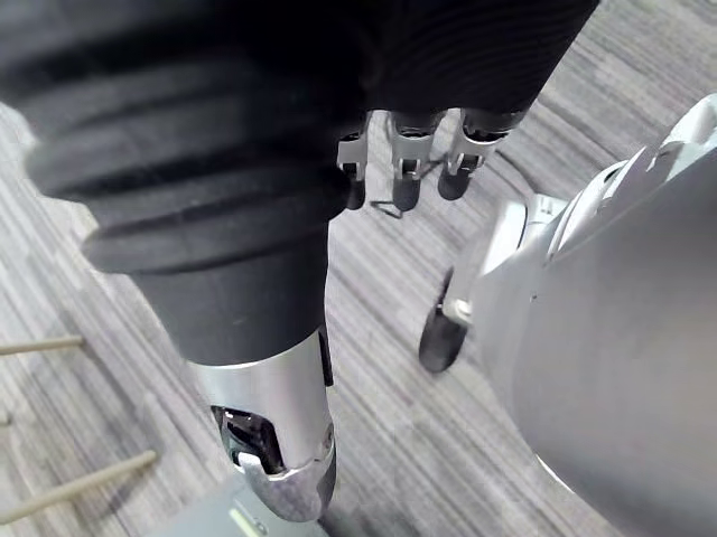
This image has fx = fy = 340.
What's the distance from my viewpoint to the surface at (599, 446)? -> Estimated at 0.099 m.
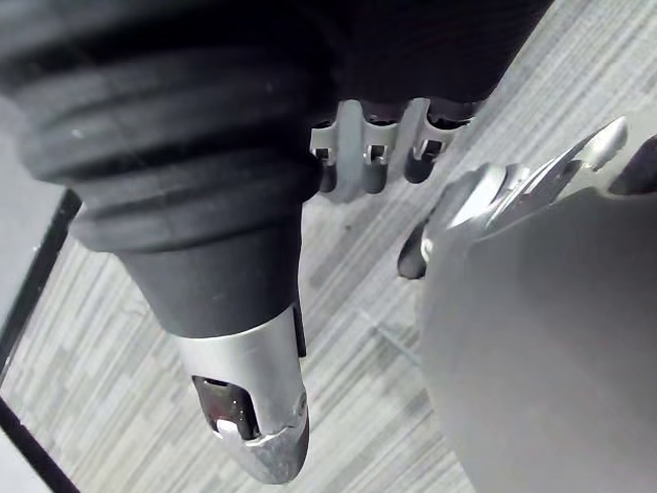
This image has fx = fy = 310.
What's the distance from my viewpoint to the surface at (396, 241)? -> Estimated at 0.581 m.
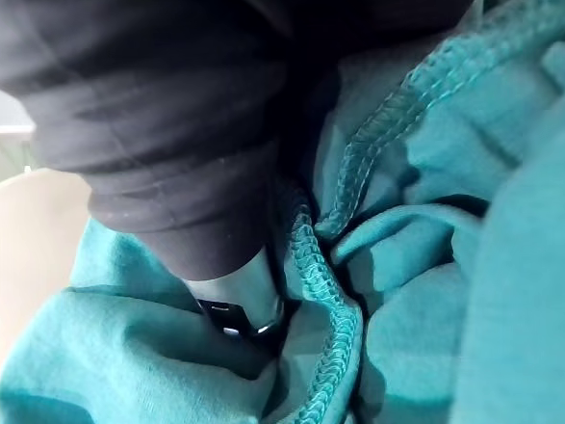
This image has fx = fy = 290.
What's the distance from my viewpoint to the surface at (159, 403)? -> Estimated at 0.067 m.
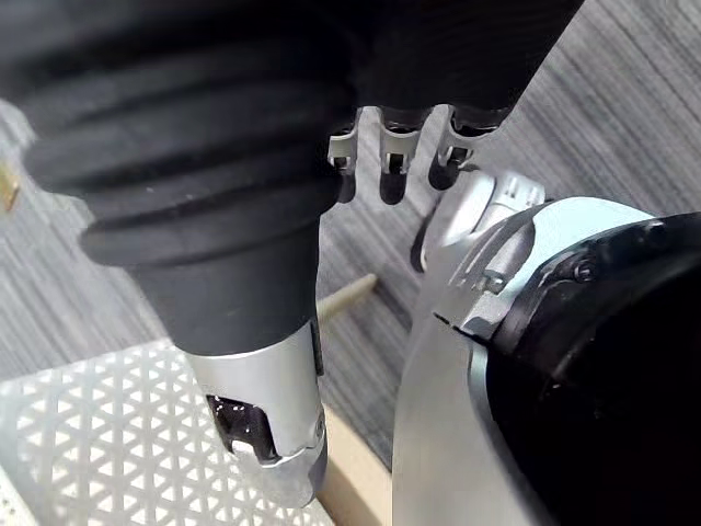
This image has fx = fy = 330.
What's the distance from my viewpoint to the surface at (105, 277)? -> Estimated at 0.870 m.
